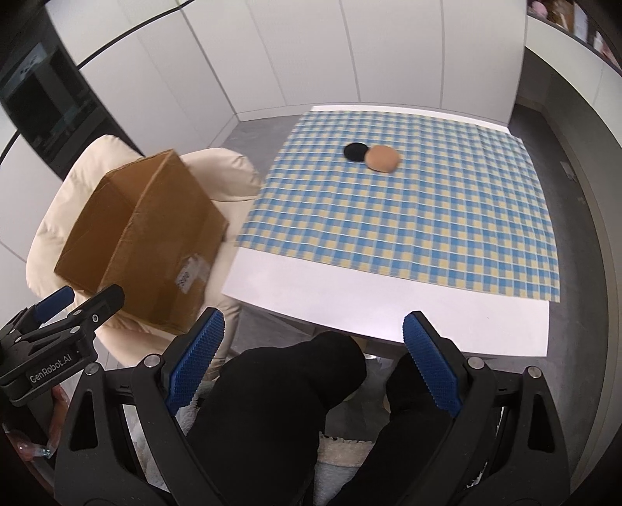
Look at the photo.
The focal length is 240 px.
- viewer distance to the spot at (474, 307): 10.6 inches
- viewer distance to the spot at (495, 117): 35.2 inches
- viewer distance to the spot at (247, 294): 14.3 inches
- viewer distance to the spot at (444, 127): 17.4 inches
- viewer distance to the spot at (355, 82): 42.1 inches
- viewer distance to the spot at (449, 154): 15.8 inches
